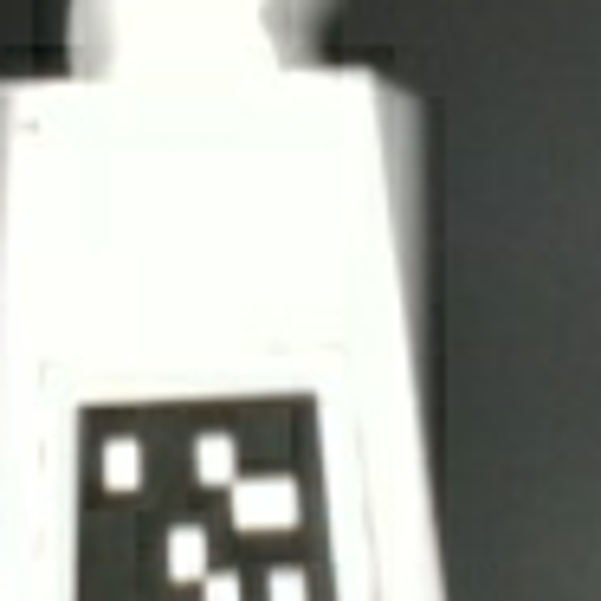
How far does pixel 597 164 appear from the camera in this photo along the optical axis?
0.149 meters

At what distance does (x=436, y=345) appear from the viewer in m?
0.135

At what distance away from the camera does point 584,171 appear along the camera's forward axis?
0.149 meters

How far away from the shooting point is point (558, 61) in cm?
15.7

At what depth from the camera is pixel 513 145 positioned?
15.0 cm

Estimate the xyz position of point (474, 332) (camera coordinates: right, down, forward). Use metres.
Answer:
(0.022, 0.003, 0.136)

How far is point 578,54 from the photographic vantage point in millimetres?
157

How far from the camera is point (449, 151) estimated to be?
0.148 meters

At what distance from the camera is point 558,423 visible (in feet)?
0.432

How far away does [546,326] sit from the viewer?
0.452ft
